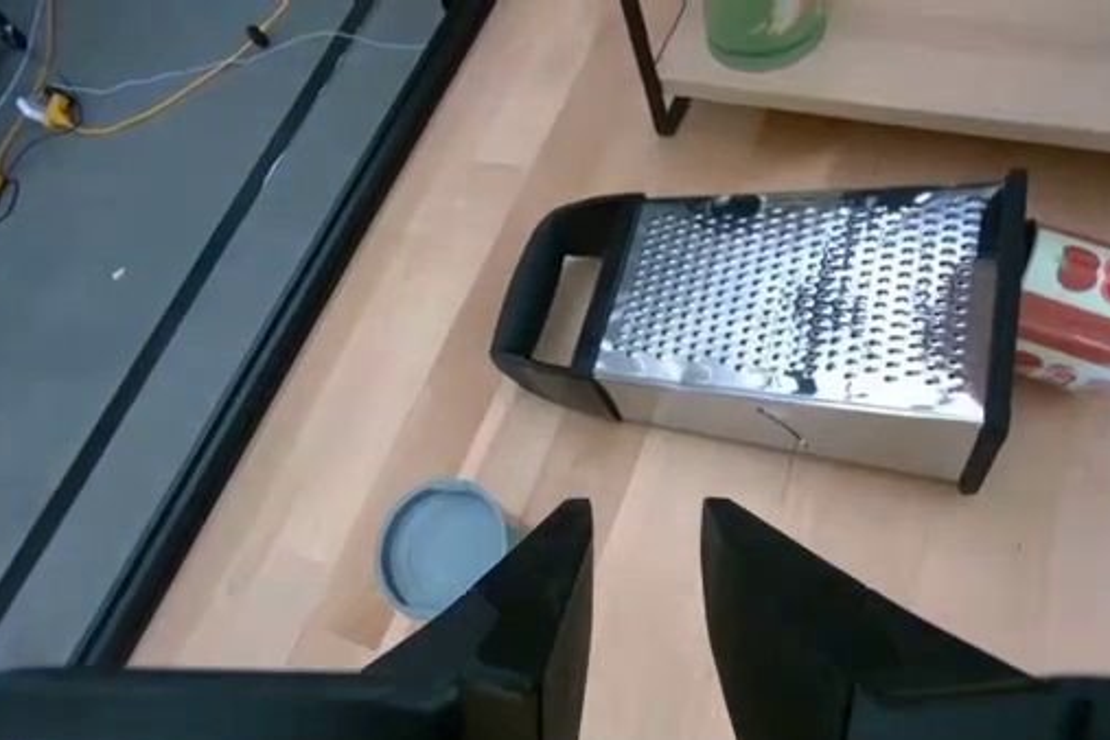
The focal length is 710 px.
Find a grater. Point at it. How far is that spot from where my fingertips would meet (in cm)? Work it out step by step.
Where the fingertips would meet: at (643, 525), depth ≈ 11.0 cm
Grater: at (802, 325), depth ≈ 30.5 cm
Forward = object depth − fingertip depth = 30.5 − 11.0 = 19.5 cm
Right of the fingertips ≈ 8.7 cm
Down from the fingertips ≈ -5.2 cm
Straight-line distance = √(forward² + right² + down²) = √(19.5² + 8.7² + (-5.2)²) = 22.0 cm
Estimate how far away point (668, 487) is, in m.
0.361
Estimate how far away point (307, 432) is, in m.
0.434
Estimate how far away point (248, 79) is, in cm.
207.6
